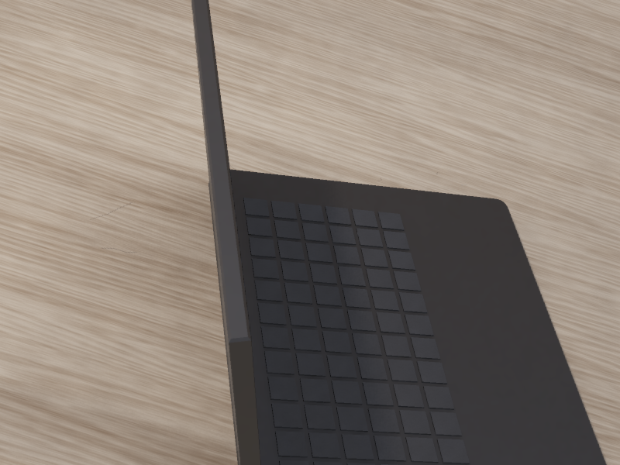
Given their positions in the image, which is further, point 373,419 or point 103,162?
point 103,162

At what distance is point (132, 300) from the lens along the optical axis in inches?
26.41

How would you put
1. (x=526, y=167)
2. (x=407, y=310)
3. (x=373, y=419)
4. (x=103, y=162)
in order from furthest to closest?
(x=526, y=167) → (x=103, y=162) → (x=407, y=310) → (x=373, y=419)

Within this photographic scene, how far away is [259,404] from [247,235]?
0.136m

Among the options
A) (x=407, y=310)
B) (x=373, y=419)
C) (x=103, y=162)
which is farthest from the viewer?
(x=103, y=162)

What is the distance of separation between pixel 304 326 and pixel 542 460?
0.521 feet

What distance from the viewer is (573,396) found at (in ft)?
2.265

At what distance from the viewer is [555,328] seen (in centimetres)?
75.0

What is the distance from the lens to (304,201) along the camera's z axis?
760 millimetres

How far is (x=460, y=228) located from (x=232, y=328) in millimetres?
409

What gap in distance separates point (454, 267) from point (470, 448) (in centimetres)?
15.0

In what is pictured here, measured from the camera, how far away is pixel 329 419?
62.6 centimetres

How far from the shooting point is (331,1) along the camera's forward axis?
989 mm

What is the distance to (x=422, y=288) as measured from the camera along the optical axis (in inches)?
28.61

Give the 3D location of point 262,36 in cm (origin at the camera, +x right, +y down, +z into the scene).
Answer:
(-3.9, -16.0, 91.9)

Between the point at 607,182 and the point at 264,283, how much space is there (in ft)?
1.117

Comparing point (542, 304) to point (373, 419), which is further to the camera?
point (542, 304)

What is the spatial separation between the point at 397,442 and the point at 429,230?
191mm

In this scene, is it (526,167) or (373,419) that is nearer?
(373,419)

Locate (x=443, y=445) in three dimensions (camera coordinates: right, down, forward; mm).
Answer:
(76, 120, 634)

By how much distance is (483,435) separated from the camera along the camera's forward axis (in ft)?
2.125

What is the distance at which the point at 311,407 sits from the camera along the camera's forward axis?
2.064 feet

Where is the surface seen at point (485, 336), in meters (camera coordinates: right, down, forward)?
(0.111, 0.066, 0.709)
